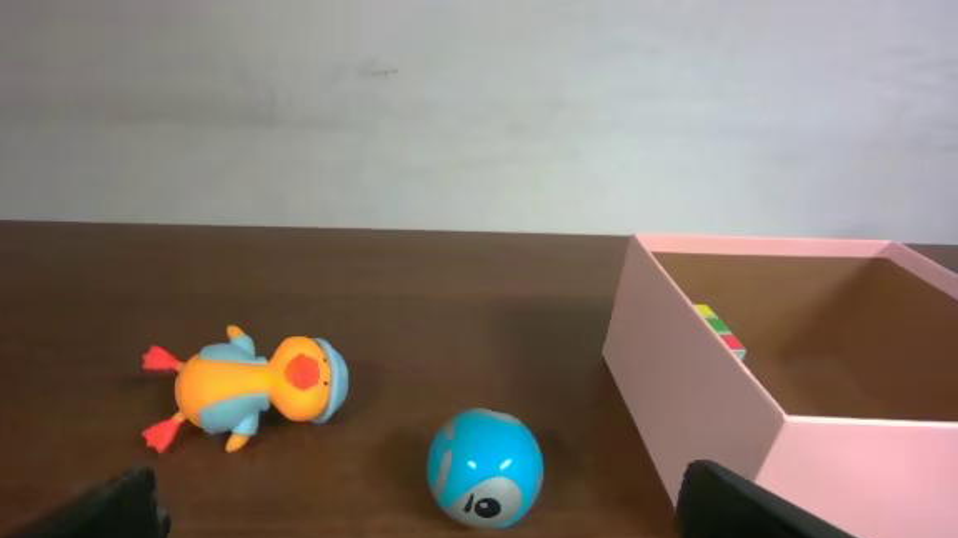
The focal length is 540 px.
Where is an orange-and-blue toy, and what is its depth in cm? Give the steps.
Pixel: (230, 382)
Edge pixels: (175, 389), (347, 389)
Apparent span = 347 - 175 = 172 px
Actual span ≈ 10.0 cm
Distance = focal length · actual span / apparent span = 540 · 10.0 / 172 = 31.4 cm
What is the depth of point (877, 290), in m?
0.381
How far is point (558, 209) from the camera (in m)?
0.616
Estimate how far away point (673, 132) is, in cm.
57.2
